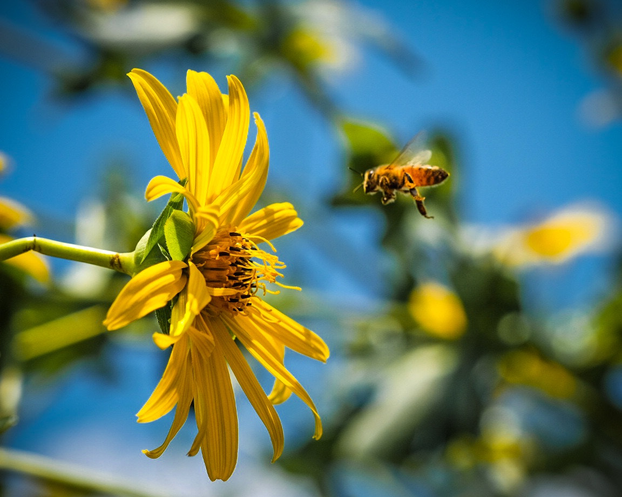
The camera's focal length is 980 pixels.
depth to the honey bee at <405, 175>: 17 cm.
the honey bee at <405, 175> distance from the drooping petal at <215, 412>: 6 cm.
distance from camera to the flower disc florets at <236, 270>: 15 cm.
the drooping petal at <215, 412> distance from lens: 14 cm.
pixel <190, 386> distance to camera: 14 cm.
